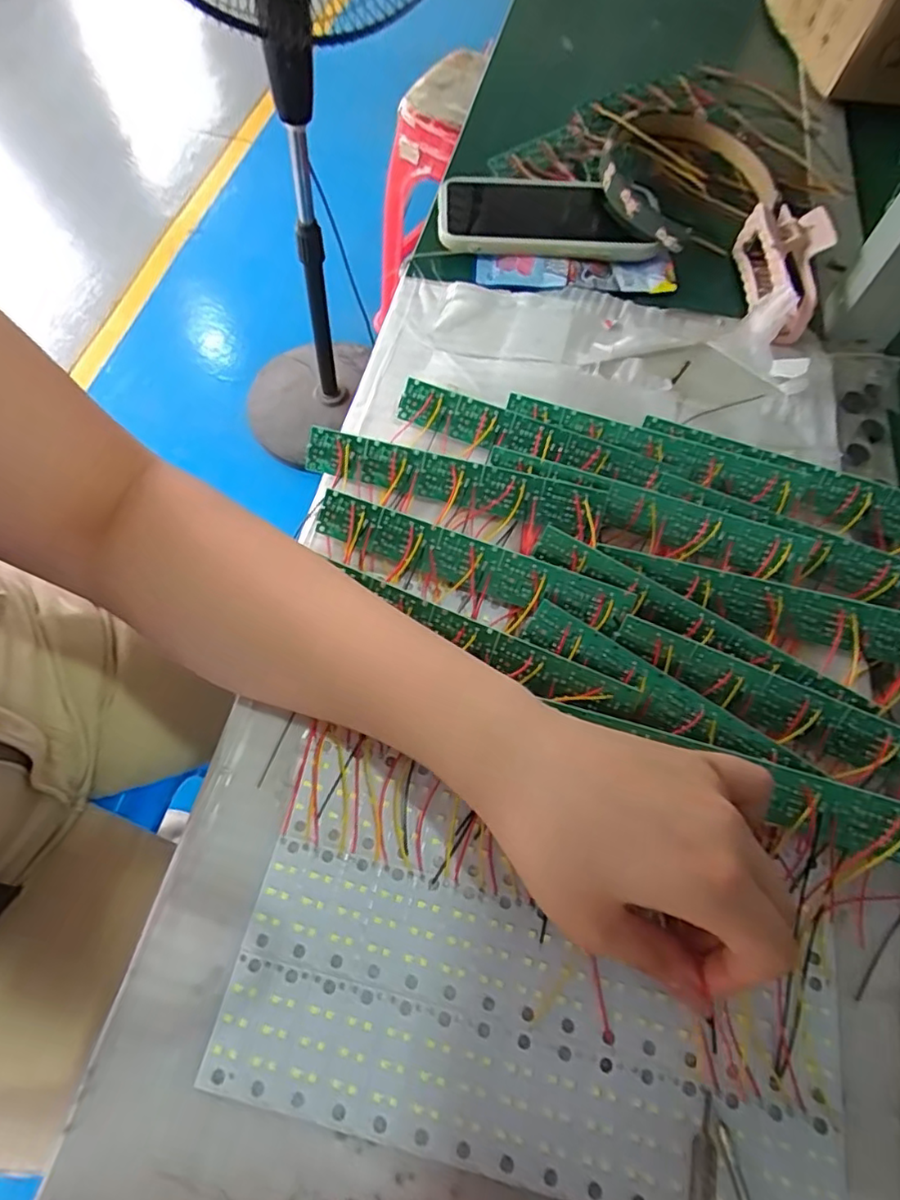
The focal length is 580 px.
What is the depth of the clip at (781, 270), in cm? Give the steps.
Opposite edges: (785, 203), (785, 345)
Physical size: about 9.7 cm
Size in the image = 345 - 203 = 142 px
Depth = focal length * physical size / size in the image = 580 * 9.7 / 142 = 39.6 cm
